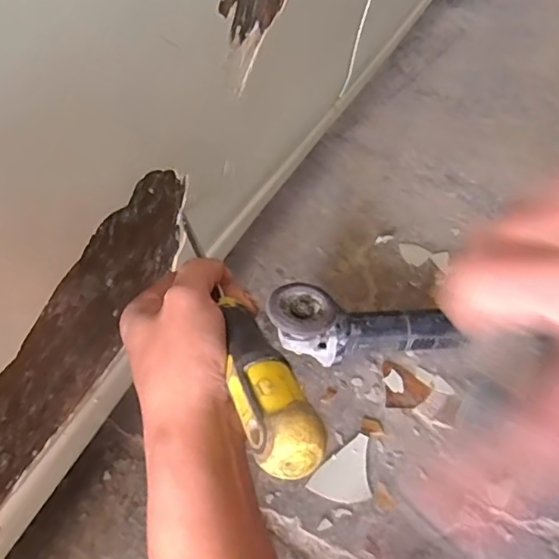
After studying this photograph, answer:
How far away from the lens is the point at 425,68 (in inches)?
55.55

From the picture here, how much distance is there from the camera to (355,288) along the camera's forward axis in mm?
911

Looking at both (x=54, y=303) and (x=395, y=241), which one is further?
(x=395, y=241)

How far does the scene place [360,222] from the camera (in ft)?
3.315

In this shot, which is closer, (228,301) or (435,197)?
(228,301)

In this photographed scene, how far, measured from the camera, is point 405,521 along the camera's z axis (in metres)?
0.667

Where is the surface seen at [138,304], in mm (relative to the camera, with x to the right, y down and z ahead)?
(-81, 14, 319)

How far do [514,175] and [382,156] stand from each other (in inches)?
9.56

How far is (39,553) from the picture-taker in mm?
617

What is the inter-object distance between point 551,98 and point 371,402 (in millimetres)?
921

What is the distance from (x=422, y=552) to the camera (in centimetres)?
64.7

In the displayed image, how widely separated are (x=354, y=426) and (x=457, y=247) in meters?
0.402

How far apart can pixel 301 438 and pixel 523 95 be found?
4.353 feet

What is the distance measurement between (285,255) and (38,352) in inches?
26.12

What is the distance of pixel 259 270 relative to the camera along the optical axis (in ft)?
3.041

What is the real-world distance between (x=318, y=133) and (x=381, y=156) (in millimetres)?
462

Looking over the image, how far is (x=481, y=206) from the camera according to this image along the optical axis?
1053 mm

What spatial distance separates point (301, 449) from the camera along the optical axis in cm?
23.6

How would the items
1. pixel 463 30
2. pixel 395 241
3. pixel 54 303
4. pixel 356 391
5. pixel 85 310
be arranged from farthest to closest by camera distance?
pixel 463 30
pixel 395 241
pixel 356 391
pixel 85 310
pixel 54 303

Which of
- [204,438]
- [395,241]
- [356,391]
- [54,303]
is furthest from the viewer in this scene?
[395,241]

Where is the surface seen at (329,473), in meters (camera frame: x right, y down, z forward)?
(0.057, 0.229, 0.692)

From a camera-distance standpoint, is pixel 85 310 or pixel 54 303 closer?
pixel 54 303

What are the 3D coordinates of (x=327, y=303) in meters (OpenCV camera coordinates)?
(0.062, 0.031, 0.755)
